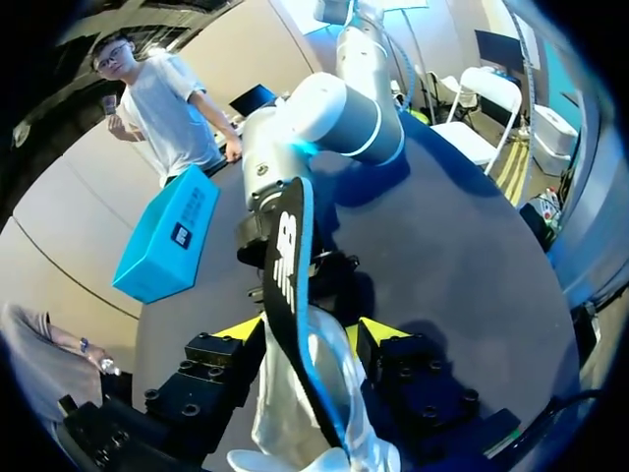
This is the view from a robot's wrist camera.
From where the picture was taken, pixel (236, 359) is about 7.4 centimetres away.
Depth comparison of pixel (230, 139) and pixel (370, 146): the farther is pixel (230, 139).
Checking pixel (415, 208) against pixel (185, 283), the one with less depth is pixel (415, 208).
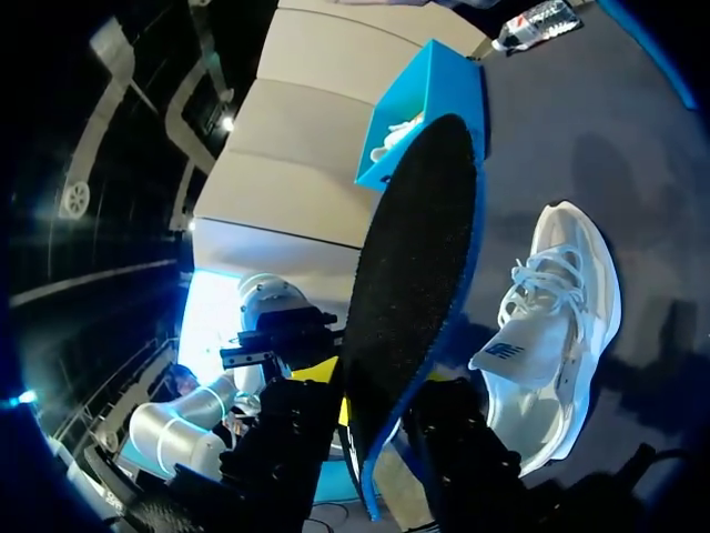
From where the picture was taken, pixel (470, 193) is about 6.5 centimetres away.
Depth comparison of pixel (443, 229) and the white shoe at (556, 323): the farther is the white shoe at (556, 323).
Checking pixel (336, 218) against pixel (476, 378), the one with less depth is pixel (476, 378).
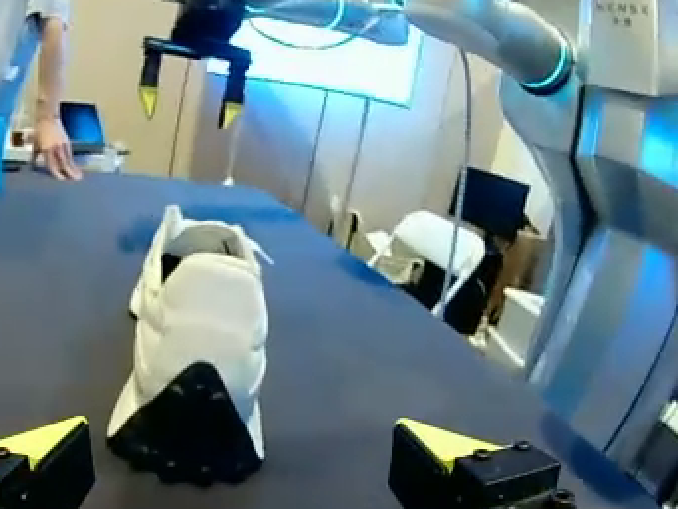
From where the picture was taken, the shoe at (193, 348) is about 17.9 centimetres away.
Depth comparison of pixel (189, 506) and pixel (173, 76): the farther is pixel (173, 76).
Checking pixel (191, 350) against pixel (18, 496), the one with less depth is pixel (18, 496).
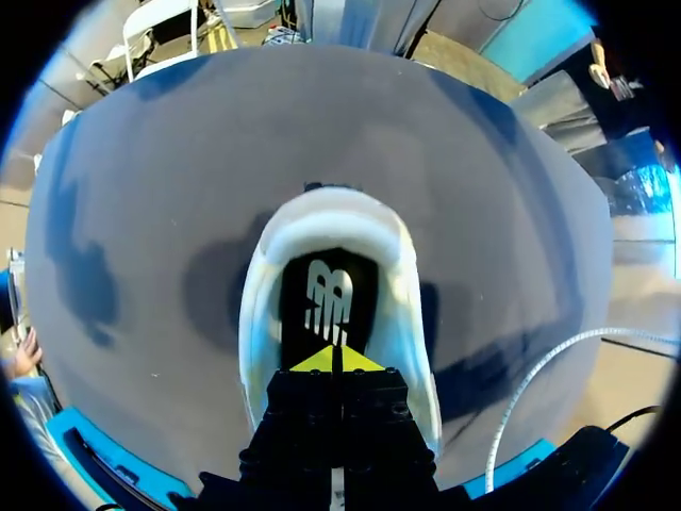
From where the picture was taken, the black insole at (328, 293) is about 12.5 centimetres away.
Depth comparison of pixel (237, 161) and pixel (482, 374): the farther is pixel (482, 374).
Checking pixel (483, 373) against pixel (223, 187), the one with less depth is pixel (223, 187).
